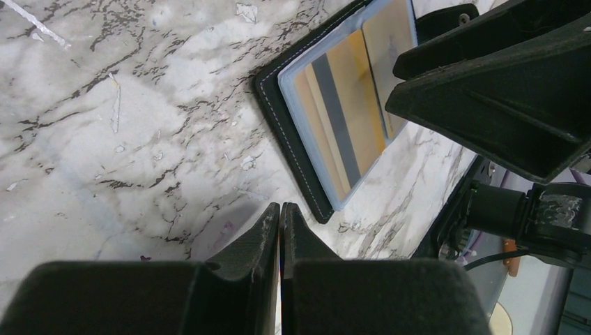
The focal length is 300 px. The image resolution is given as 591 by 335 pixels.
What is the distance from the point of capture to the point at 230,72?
0.437 feet

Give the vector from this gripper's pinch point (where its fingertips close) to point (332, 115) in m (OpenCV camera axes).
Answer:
(0.026, -0.050, 0.021)

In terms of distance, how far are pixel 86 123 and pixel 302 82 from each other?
94 mm

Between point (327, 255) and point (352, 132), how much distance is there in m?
0.117

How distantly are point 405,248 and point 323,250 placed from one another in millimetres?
251

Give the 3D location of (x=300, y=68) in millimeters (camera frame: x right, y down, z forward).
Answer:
(1, -51, 148)

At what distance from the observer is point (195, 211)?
0.134 meters

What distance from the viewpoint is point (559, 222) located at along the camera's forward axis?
0.314 metres

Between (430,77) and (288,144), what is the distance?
0.076m

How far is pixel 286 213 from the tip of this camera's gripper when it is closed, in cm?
2.3

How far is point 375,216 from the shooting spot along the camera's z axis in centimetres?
25.1

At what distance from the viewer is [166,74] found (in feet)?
0.377

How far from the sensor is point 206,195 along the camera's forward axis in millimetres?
137

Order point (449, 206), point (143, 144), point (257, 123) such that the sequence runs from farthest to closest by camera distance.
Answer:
point (449, 206) > point (257, 123) > point (143, 144)

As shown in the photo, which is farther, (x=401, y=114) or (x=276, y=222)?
(x=401, y=114)

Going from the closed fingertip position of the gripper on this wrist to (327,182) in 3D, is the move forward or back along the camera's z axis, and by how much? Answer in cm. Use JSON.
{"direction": "forward", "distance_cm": 3.0}

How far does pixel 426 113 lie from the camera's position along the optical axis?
15.0 centimetres

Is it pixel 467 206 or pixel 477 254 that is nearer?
pixel 467 206

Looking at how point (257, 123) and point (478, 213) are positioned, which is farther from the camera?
point (478, 213)

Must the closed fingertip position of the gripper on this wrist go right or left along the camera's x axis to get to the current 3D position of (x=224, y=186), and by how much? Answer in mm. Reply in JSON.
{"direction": "left", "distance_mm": 28}

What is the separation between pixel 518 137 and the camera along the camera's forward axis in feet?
0.455

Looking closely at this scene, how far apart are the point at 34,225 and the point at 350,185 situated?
154 millimetres

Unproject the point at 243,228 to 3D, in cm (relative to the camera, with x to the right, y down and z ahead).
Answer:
(-2.8, 3.0, 15.5)

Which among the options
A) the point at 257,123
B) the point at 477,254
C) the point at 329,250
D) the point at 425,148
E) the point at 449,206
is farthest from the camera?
the point at 477,254

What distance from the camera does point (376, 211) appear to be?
0.250 meters

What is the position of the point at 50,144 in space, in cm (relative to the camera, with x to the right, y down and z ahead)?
(-7.8, -0.9, 9.4)

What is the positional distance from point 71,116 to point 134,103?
0.78 inches
